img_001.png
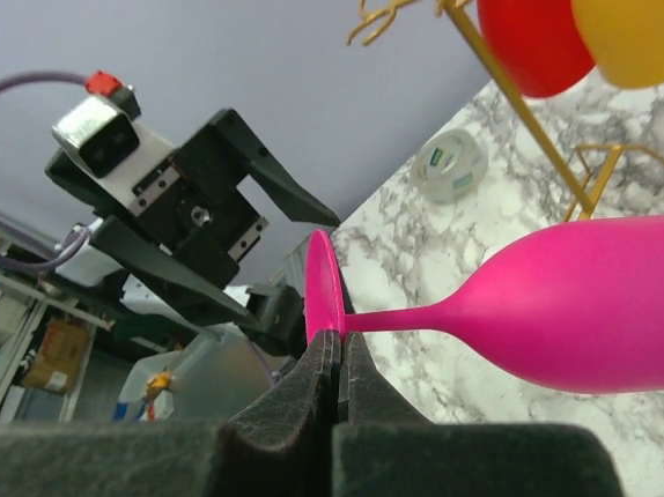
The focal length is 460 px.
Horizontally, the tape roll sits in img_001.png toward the right.
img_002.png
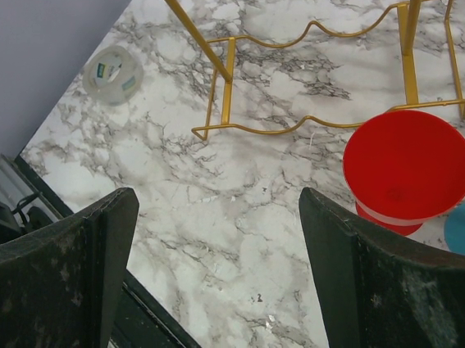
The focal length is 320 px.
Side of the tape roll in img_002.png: left.
